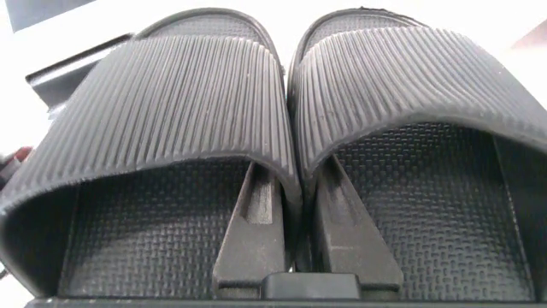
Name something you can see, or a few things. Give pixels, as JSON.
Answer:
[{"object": "black slippers", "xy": [205, 94]}]

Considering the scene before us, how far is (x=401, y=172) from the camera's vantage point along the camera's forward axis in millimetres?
131

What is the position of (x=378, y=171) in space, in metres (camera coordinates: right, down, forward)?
(0.049, 0.009, 0.130)

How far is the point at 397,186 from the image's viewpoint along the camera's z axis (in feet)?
0.42

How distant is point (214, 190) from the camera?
0.358 feet

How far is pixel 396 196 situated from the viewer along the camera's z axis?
0.12 metres

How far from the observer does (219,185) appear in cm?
10.9

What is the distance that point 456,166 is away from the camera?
0.12 m

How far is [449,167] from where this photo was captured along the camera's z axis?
0.412 feet

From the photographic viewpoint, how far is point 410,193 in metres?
0.13

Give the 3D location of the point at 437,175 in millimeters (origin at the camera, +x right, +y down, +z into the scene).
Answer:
(77, 11, 129)
